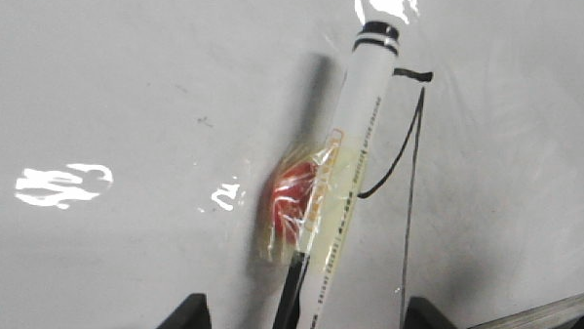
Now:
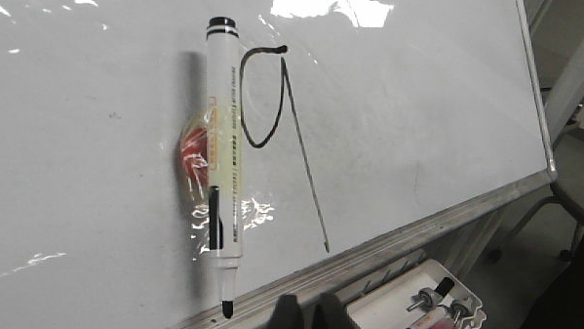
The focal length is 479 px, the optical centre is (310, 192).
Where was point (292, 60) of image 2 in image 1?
[432, 92]
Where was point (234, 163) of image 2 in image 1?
[340, 230]
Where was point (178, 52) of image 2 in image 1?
[309, 51]
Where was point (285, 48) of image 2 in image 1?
[430, 76]
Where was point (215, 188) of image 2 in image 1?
[304, 257]
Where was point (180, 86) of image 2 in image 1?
[297, 98]
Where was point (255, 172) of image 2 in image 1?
[349, 228]
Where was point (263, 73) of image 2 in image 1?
[396, 103]
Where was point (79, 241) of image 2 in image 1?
[103, 287]
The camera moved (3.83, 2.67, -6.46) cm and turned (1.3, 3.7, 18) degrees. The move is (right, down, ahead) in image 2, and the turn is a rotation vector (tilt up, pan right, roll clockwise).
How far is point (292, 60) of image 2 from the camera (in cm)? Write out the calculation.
Same point in image 1: (432, 92)
Lens distortion: small
Corrected for the turn = (432, 92) rotated by (-1.3, -3.7, -18) degrees = (365, 77)
Parallax in x = 365 − 292 = 73 px
Pixels from centre = 365 − 310 = 55 px
Depth = (focal length × move right − pixels from centre × move ahead) / parallax = (479 × 3.83 − 55 × (-6.46)) / 73 = (1834.57 − (-355.3)) / 73 = 2189.87 / 73 = 30.0 cm
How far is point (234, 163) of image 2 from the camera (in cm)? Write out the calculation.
Same point in image 1: (340, 230)
Lens distortion: small
Corrected for the turn = (340, 230) rotated by (-1.3, -3.7, -18) degrees = (322, 234)
Parallax in x = 322 − 234 = 88 px
Pixels from centre = 322 − 310 = 12 px
Depth = (focal length × move right − pixels from centre × move ahead) / parallax = (479 × 3.83 − 12 × (-6.46)) / 88 = (1834.57 − (-77.52)) / 88 = 1912.09 / 88 = 21.7 cm
